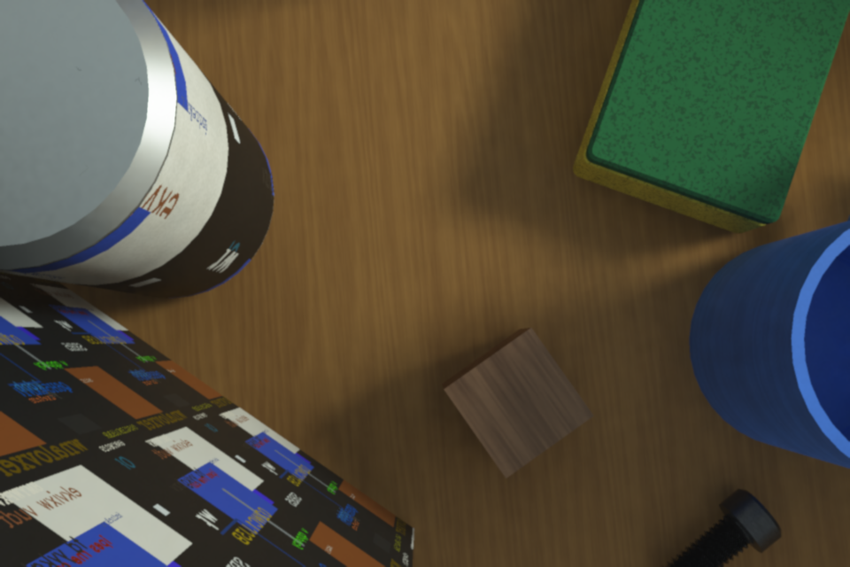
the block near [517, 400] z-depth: 25.5 centimeters
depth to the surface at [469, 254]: 28.9 centimeters
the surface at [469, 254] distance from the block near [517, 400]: 5.7 centimeters
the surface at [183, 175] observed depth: 18.6 centimeters
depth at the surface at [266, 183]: 27.2 centimeters
